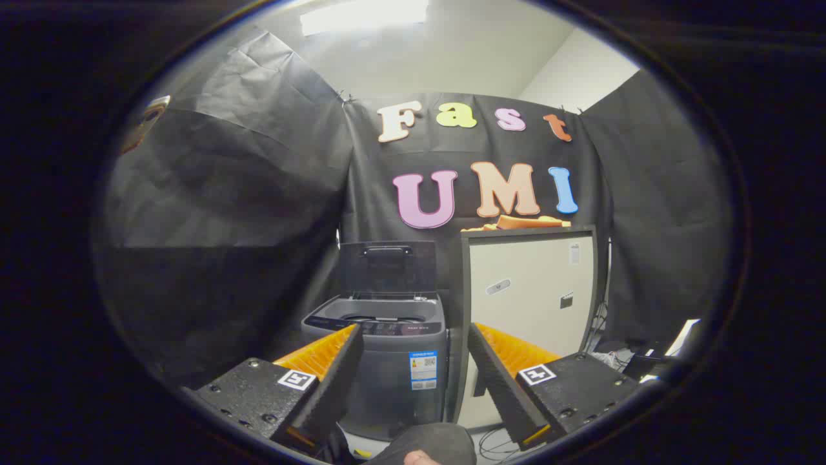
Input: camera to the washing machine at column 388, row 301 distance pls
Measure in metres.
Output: About 0.691 metres.
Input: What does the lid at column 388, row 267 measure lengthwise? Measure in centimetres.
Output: About 33.7 centimetres.
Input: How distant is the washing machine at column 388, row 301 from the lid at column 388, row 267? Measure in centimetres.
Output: About 13.6 centimetres.
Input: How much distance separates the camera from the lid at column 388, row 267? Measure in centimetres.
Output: About 72.2 centimetres.
